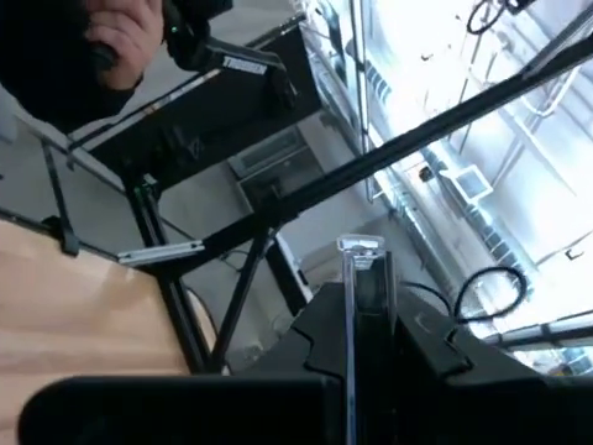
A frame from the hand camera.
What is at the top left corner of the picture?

It's a person's hand, next to some black equipment.

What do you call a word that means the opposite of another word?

A word that means the opposite of another is called an antonym.

Taking 0.1 metres as the threshold, is the point at (x=351, y=314) beyond it from the camera? Return a boolean.

False

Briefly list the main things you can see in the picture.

black metal frame, tan surface, black gripper, cables, a person's hand

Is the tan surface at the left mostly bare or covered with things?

mostly bare

